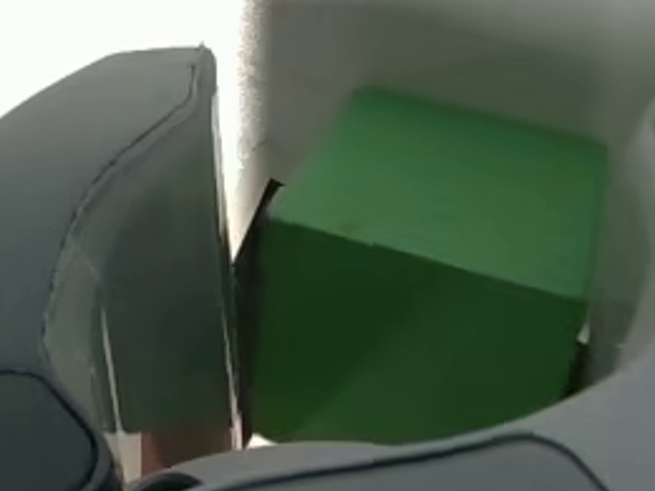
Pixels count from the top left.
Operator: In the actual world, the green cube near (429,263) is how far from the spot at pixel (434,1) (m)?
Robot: 0.047
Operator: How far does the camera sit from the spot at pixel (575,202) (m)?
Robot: 0.134
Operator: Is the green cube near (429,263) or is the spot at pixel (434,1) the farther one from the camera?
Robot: spot at pixel (434,1)
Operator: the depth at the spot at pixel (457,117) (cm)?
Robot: 15.1
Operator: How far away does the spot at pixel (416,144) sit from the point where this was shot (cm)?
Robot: 14.1
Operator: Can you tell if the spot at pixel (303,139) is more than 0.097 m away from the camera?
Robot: yep
